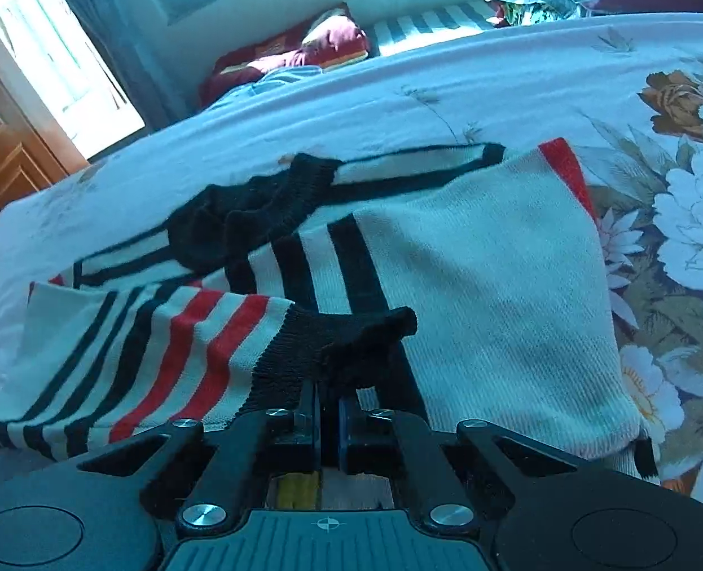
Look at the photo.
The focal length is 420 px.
Say the depth of the spot at pixel (434, 151).
A. 11.8 centimetres B. 7.5 centimetres C. 28.8 centimetres D. 18.4 centimetres
-> C. 28.8 centimetres
Say the depth of the spot at pixel (456, 247).
A. 13.8 centimetres B. 21.5 centimetres C. 33.4 centimetres
-> B. 21.5 centimetres
Range to the spot at pixel (591, 281)?
A. 17.7 centimetres B. 10.2 centimetres C. 30.5 centimetres D. 5.9 centimetres
-> A. 17.7 centimetres
What's the distance from my viewpoint to the spot at pixel (7, 459)?
A. 23.1 centimetres B. 50.3 centimetres C. 10.6 centimetres
-> A. 23.1 centimetres
